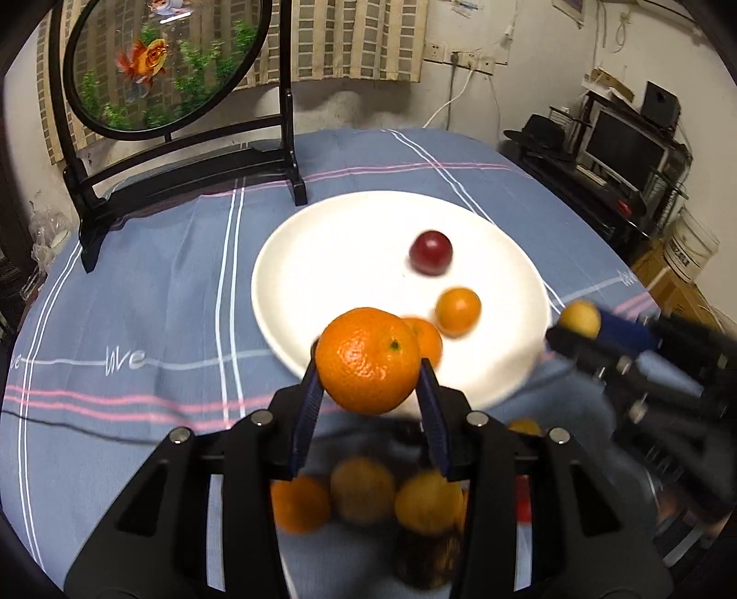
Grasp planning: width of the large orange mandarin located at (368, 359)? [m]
0.040 m.

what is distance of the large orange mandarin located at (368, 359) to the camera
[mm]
98 mm.

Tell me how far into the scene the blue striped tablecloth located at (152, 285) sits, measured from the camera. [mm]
235 mm.

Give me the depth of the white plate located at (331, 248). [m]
0.274 m.

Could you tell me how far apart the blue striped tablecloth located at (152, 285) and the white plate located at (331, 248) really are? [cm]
19.9 cm.

